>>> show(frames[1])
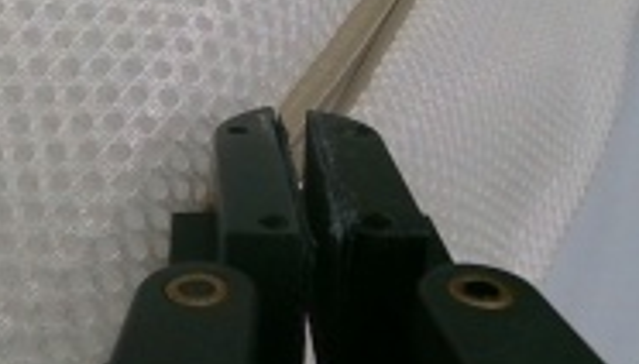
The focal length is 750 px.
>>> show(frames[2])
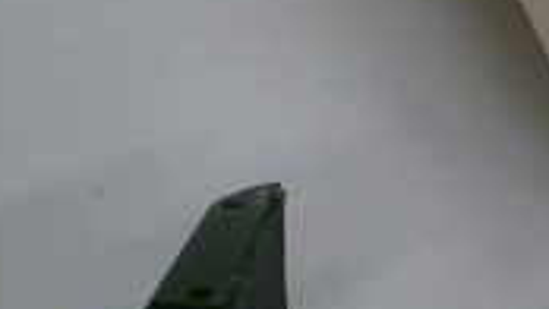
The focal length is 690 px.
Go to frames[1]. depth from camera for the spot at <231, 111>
It's about 135 mm away.
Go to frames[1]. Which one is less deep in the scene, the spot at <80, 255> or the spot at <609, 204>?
The spot at <80, 255> is closer to the camera.
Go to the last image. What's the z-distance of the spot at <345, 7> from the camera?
About 172 mm from the camera.
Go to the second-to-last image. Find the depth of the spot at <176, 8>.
I'd estimate 130 mm.
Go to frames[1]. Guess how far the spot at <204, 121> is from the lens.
Its depth is about 128 mm.
